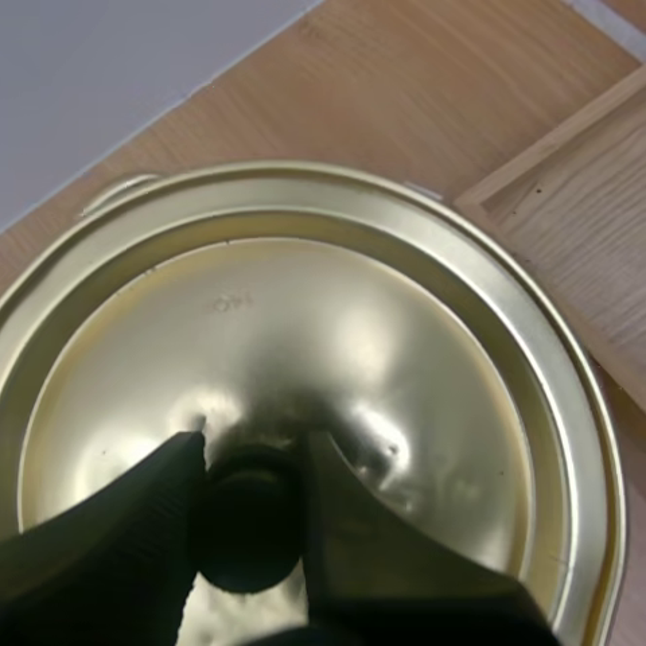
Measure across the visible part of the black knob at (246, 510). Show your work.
True span ≈ 3.0 cm
Edge pixels: (246, 447), (246, 594)
Span in pixels = 594 - 447 = 147 px
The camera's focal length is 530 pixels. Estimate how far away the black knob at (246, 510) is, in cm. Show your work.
Distance from the camera = focal length × true span / span in pixels = 530 × 3.0 / 147 = 10.8 cm
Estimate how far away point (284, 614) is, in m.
0.127
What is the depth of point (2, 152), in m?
0.293
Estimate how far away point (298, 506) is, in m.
0.109
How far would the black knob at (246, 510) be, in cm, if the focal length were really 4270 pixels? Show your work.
Distance from the camera = focal length × true span / span in pixels = 4270 × 3.0 / 147 = 87.1 cm
